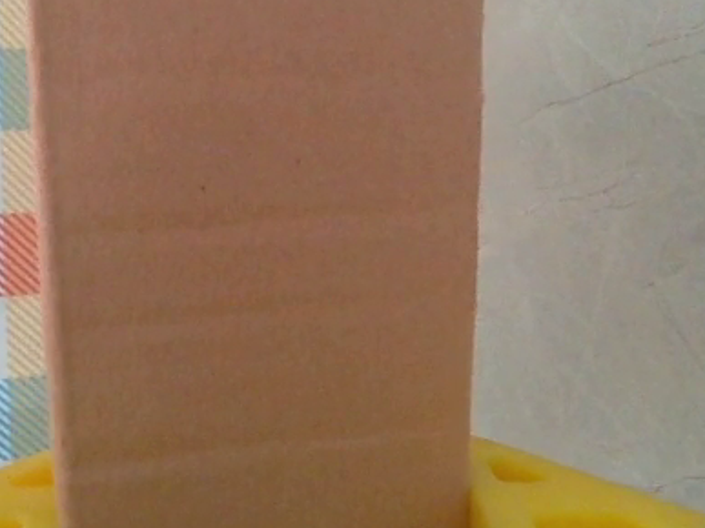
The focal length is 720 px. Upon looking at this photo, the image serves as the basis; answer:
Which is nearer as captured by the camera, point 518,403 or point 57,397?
point 57,397

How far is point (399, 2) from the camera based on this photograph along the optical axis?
0.209ft

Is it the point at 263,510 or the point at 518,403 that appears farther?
the point at 518,403

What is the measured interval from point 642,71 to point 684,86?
0.57 inches

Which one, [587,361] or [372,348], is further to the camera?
[587,361]

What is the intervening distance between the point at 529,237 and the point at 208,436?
0.675 ft

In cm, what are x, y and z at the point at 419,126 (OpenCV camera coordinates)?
(0.6, -1.3, 6.7)

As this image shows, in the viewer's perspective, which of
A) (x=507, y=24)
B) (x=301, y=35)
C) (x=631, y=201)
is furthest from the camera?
(x=507, y=24)

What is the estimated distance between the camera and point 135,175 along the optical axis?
6.1 cm

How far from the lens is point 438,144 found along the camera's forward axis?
0.068 metres

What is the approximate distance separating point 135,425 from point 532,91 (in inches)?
8.45

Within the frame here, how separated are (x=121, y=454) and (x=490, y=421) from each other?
9.21 inches

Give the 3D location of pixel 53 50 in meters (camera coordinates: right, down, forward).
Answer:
(-0.025, -0.018, 0.057)

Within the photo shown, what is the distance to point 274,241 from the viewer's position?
0.066 meters

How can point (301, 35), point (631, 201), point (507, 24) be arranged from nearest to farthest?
1. point (301, 35)
2. point (631, 201)
3. point (507, 24)

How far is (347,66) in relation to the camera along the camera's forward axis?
64mm

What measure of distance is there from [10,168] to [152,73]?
2.408 feet

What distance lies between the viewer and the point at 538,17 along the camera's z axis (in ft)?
0.804

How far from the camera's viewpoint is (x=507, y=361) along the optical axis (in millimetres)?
273

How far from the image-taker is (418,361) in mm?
71

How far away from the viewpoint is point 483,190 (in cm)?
27.8

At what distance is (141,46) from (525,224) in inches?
8.46

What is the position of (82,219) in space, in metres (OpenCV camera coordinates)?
(-0.024, -0.004, 0.061)
